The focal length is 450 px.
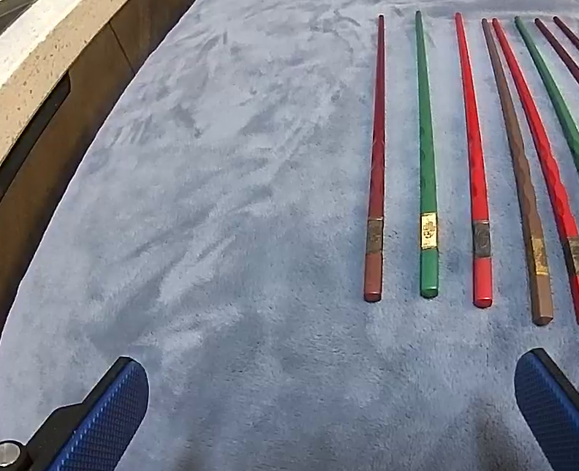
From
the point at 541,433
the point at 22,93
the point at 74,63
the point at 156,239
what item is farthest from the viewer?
the point at 74,63

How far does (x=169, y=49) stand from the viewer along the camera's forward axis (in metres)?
0.371

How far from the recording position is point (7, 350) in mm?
218

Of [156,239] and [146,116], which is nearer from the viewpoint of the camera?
[156,239]

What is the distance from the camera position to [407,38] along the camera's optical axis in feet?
0.958

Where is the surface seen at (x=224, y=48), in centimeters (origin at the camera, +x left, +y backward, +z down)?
(5.5, -34.3, -15.1)

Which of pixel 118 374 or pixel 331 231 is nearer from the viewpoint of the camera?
pixel 118 374

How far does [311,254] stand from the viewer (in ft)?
0.673

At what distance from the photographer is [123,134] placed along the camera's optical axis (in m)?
0.305

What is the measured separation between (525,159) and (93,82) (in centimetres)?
38.7

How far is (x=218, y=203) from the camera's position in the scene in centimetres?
23.8

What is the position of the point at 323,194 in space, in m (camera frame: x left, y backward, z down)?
(-0.017, -0.224, -0.020)

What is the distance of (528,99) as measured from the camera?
224mm

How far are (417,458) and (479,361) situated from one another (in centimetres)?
4.4

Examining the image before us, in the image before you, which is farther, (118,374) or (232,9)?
(232,9)

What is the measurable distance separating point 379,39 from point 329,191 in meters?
0.144

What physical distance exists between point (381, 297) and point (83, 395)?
147mm

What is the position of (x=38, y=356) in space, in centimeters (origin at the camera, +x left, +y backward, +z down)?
(13.6, -21.0, 6.5)

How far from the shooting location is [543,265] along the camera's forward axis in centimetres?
16.5

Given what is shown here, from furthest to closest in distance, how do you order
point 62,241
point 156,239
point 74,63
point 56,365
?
point 74,63 > point 62,241 > point 156,239 > point 56,365

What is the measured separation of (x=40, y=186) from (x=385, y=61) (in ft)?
0.954

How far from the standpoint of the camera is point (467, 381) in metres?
0.153
